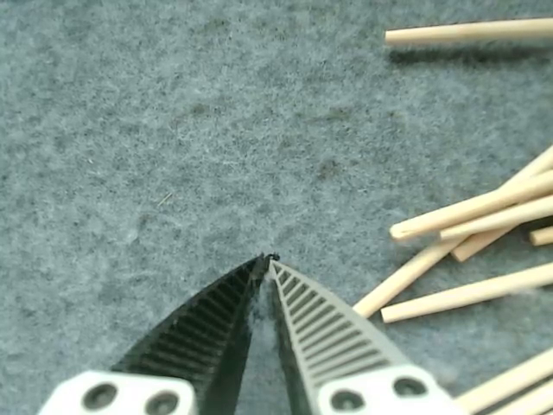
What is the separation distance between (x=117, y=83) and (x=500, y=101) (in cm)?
13.2

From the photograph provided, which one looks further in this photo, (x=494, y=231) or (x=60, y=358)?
(x=60, y=358)

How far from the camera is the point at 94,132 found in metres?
0.144

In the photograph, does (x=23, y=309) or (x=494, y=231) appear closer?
(x=494, y=231)

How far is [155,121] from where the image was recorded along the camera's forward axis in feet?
0.462

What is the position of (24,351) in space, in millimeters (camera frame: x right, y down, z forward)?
(-90, 52, 139)

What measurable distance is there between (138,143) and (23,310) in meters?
0.073

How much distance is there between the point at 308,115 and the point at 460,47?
2.13 inches

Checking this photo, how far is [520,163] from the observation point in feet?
0.406

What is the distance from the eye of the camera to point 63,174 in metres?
0.144

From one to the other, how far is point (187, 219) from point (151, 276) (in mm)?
23

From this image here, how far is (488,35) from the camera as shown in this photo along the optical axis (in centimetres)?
12.4

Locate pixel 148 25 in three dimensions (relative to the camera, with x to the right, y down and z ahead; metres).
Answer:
(-0.047, -0.067, 0.144)

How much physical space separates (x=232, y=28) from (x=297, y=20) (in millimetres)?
23

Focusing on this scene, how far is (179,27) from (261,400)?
0.436ft

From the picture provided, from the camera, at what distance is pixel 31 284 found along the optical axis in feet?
0.463

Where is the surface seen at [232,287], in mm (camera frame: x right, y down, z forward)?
(-13, 23, 111)

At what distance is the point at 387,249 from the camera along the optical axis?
0.416 ft

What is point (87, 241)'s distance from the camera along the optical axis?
0.140 metres

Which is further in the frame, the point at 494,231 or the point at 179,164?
the point at 179,164

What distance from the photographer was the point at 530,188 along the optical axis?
118mm
